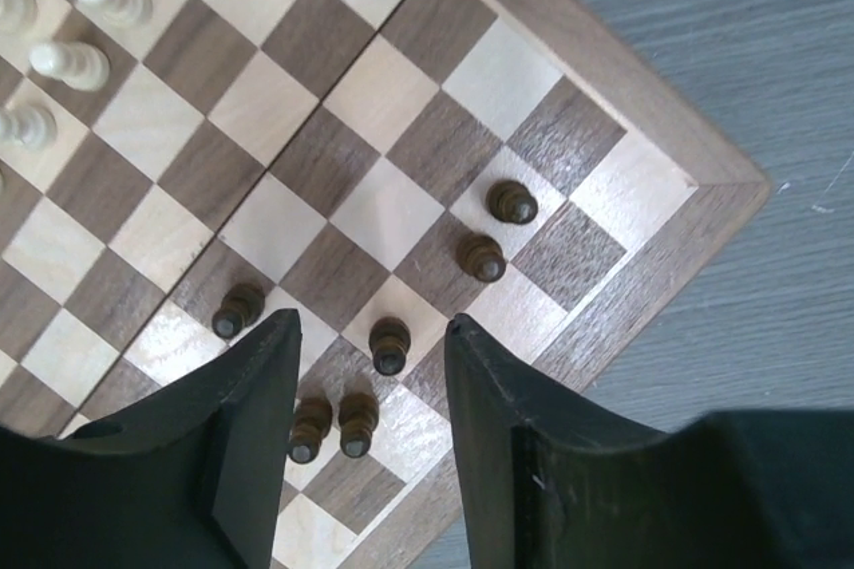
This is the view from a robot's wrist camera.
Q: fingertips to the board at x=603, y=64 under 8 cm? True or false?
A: false
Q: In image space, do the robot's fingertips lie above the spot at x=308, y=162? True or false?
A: false
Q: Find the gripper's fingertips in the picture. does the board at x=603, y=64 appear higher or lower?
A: higher
